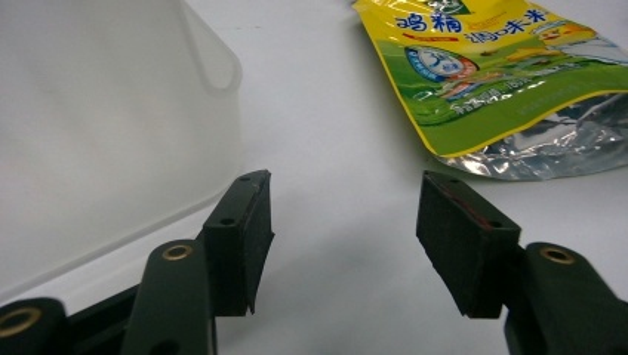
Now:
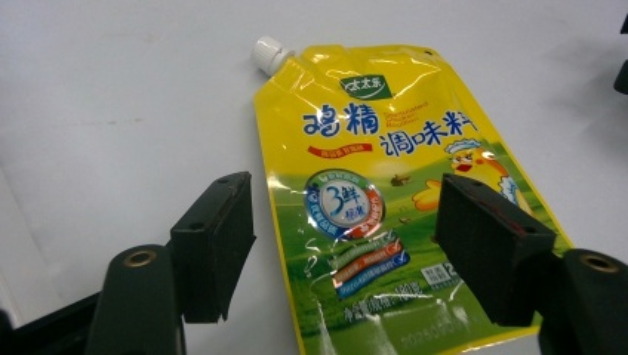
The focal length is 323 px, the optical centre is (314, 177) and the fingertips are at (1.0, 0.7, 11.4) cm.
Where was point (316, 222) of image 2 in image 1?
[417, 69]
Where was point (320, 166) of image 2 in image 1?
[415, 42]
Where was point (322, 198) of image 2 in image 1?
[420, 55]
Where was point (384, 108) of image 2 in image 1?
[465, 19]
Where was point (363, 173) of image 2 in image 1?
[454, 50]
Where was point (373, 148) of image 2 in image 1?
[459, 40]
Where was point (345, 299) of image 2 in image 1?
[455, 102]
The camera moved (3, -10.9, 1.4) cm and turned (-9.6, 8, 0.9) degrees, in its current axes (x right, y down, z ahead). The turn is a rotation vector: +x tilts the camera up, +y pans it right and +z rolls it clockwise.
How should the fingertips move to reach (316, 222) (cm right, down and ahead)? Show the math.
Same point in image 1: (417, 69)
Lens distortion: small
Corrected for the turn = (417, 69) rotated by (9.6, -8, -0.9) degrees = (372, 8)
Parallax in y = 8 - 222 = -214 px
Pixels from centre = 8 - 177 = -169 px
Depth = (focal length * move down - pixels from centre * move ahead) / parallax = (323 * (-10.9) - (-169) * 1.4) / (-214) = (-3520.7 - (-236.6)) / (-214) = -3284.1 / (-214) = 15.3 cm
Right of the camera = (x - centre x) * depth / focal length = (316 - 314) * 15.3 / 323 = 0.1 cm
Down from the camera = (y - centre y) * depth / focal length = (222 - 177) * 15.3 / 323 = 2.1 cm
Offset = (right, down, depth) - fingertips = (0.1, 2.1, 15.3) - (1.0, 0.7, 11.4) = (-0.9, 1.4, 3.9) cm
Between the fingers? no
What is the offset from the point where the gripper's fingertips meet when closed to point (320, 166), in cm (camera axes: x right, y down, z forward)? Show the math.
Same point in image 1: (415, 42)
Lens distortion: small
Corrected for the turn = (415, 42) rotated by (9.6, -8, -0.9) degrees = (371, -22)
Parallax in y = -22 - 166 = -188 px
Pixels from centre = -22 - 177 = -199 px
Depth = (focal length * move down - pixels from centre * move ahead) / parallax = (323 * (-10.9) - (-199) * 1.4) / (-188) = (-3520.7 - (-278.6)) / (-188) = -3242.1 / (-188) = 17.2 cm
Right of the camera = (x - centre x) * depth / focal length = (320 - 314) * 17.2 / 323 = 0.3 cm
Down from the camera = (y - centre y) * depth / focal length = (166 - 177) * 17.2 / 323 = -0.6 cm
Offset = (right, down, depth) - fingertips = (0.3, -0.6, 17.2) - (1.0, 0.7, 11.4) = (-0.7, -1.3, 5.8) cm
Between the fingers? no
